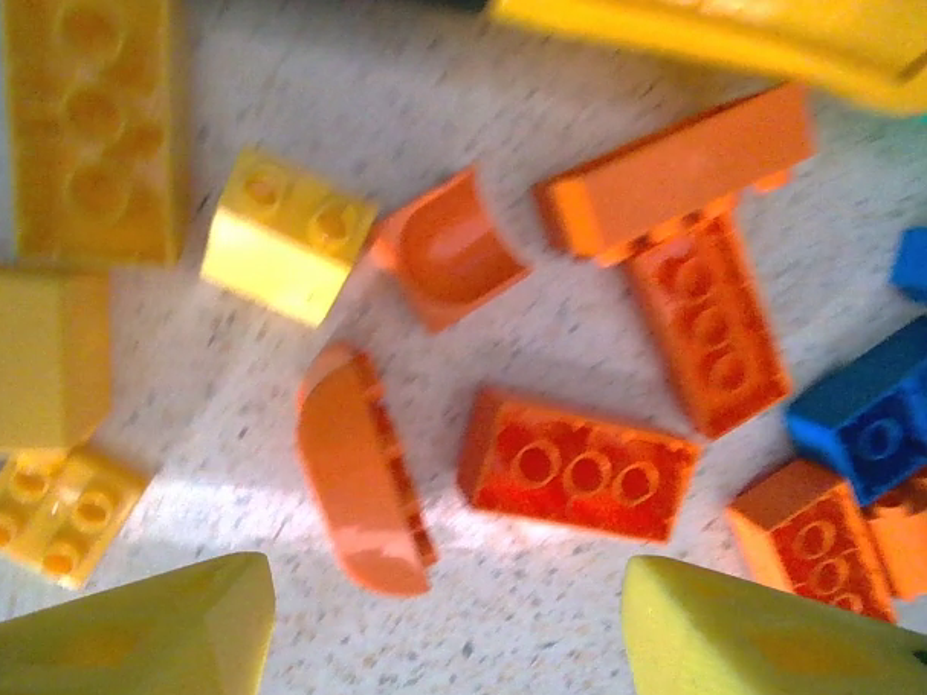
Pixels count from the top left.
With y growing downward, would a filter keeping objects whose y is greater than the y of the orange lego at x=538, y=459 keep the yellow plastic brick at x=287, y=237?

no

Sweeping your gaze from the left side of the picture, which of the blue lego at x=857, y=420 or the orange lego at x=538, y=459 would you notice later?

the blue lego

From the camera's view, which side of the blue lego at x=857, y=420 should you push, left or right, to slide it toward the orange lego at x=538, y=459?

right

